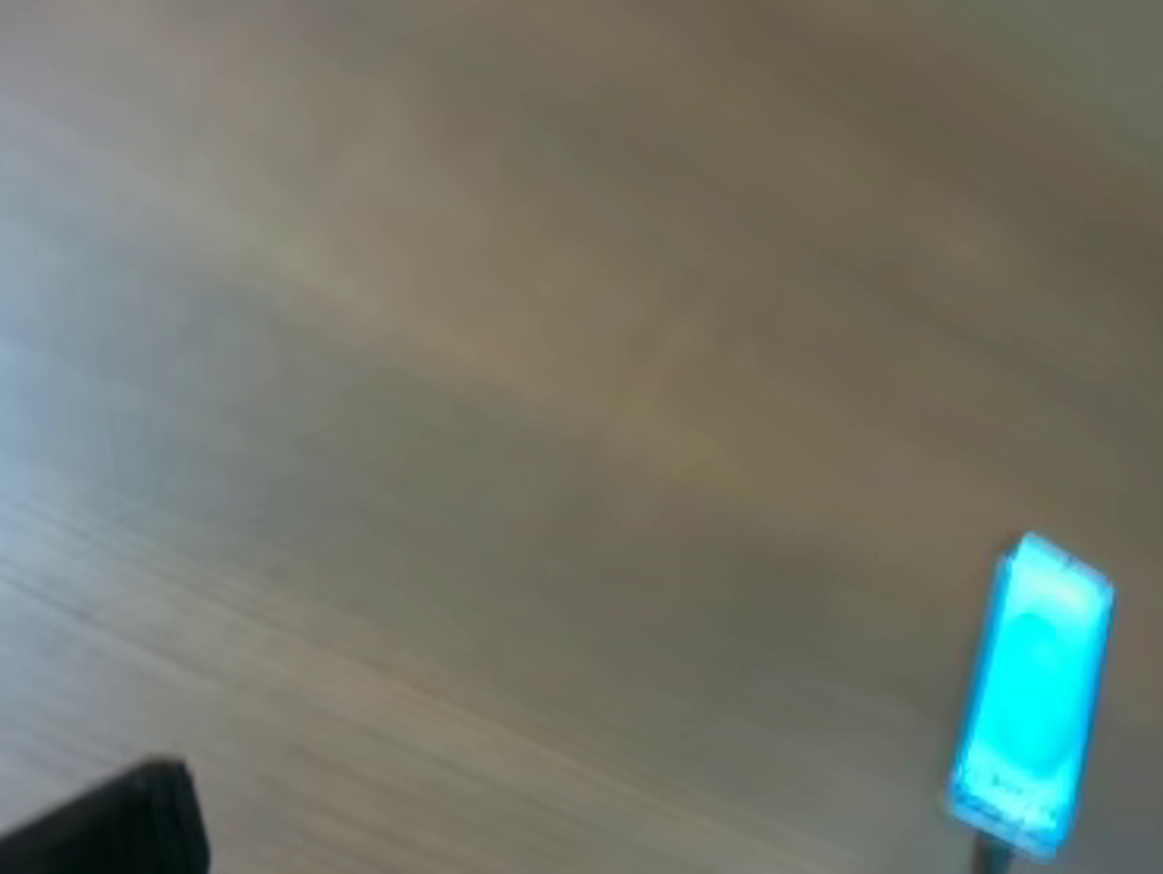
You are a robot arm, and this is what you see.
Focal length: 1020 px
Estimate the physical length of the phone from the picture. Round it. ~16 centimetres
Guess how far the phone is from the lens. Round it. ~50 centimetres
